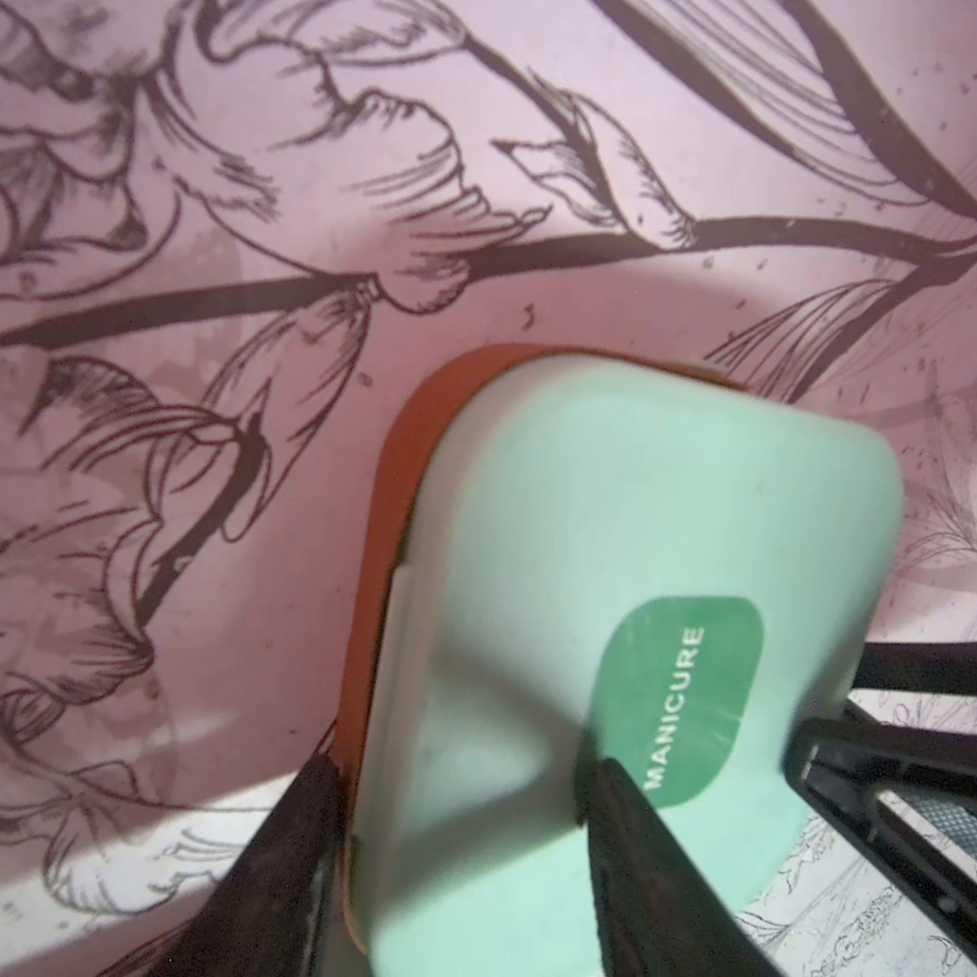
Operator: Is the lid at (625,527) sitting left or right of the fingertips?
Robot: I'm going with right.
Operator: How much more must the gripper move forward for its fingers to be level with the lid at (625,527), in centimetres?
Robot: It's 0.9 cm.
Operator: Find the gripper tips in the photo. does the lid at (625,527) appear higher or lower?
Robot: In the photo, the lid at (625,527) appears higher than the gripper tips.
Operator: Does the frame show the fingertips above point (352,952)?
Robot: Yes.
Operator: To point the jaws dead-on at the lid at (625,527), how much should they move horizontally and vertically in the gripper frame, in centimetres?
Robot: It's 2.4 cm to the right and 4.5 cm up.
